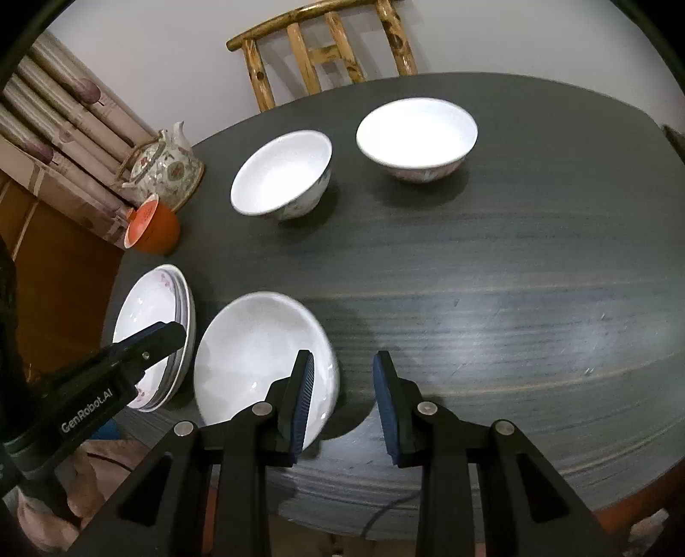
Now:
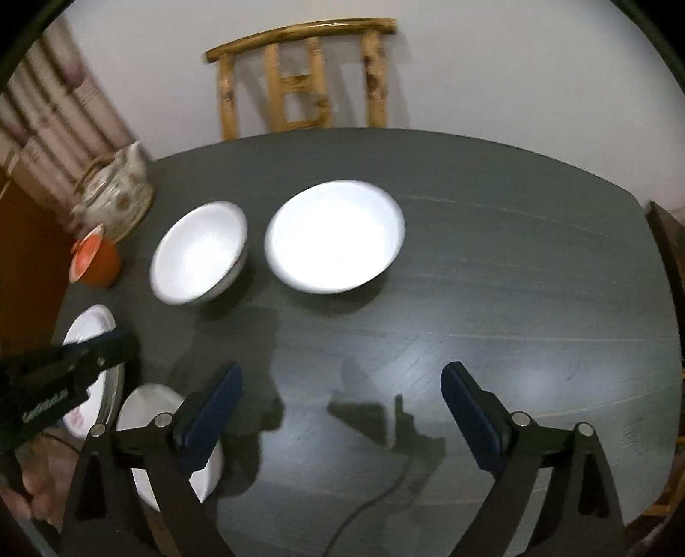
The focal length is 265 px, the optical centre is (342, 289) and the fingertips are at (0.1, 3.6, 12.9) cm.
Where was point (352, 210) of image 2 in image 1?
[425, 117]
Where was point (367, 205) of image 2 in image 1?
[439, 112]
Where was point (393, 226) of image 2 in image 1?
[467, 123]
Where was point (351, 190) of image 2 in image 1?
[421, 103]
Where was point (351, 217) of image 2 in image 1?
[425, 126]
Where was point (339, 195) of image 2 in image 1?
[410, 109]
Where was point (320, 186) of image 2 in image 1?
[388, 104]
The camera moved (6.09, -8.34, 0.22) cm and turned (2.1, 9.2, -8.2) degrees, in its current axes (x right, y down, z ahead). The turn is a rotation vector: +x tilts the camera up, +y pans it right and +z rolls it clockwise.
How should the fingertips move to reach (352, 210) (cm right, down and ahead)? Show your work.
In image 1: (425, 117)
Lens distortion: too large to triangulate
Depth: about 24.9 cm
Right of the camera: about 1.0 cm
Down from the camera: about -7.7 cm
From the fingertips = (right, down, depth) - fingertips = (1.0, -7.7, 24.9) - (0.1, 3.6, 12.9) = (0.9, -11.3, 12.0) cm
Between the fingers? no
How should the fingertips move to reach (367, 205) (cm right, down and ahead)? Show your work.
In image 1: (439, 112)
Lens distortion: too large to triangulate
Depth: about 24.0 cm
Right of the camera: about 2.4 cm
Down from the camera: about -7.9 cm
From the fingertips = (right, down, depth) - fingertips = (2.4, -7.9, 24.0) - (0.1, 3.6, 12.9) = (2.3, -11.5, 11.1) cm
Between the fingers? no
